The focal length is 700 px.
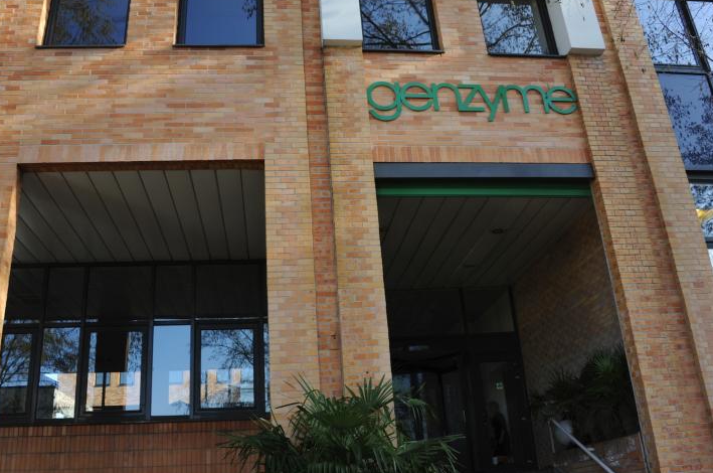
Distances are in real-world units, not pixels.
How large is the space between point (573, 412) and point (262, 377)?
14.5 ft

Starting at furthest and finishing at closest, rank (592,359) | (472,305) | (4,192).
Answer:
(472,305), (592,359), (4,192)

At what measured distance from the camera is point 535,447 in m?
11.4

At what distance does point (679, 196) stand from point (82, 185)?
7.08 meters

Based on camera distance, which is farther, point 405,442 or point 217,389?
point 217,389

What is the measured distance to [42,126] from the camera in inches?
309

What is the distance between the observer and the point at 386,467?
232 inches

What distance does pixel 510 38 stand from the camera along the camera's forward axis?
31.0 feet

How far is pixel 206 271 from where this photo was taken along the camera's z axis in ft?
35.4

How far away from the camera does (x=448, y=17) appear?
9.07 meters

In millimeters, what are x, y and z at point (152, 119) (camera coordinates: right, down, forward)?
(-2332, -1338, 7974)

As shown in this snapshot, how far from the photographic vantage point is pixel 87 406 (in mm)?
9916

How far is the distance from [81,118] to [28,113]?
60 cm

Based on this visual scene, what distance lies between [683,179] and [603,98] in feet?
4.55

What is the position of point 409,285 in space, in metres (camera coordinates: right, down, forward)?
(0.91, 0.83, 11.98)

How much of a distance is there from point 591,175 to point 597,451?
3.56 metres

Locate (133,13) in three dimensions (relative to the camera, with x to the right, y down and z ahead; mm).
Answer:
(-2758, -2752, 8621)

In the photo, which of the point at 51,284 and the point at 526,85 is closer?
the point at 526,85

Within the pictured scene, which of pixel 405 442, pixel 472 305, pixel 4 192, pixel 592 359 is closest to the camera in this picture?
pixel 405 442

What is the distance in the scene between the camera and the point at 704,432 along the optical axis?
7.43 m

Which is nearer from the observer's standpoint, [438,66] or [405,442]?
[405,442]

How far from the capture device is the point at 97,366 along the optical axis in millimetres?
10141

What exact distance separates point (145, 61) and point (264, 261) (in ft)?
12.2
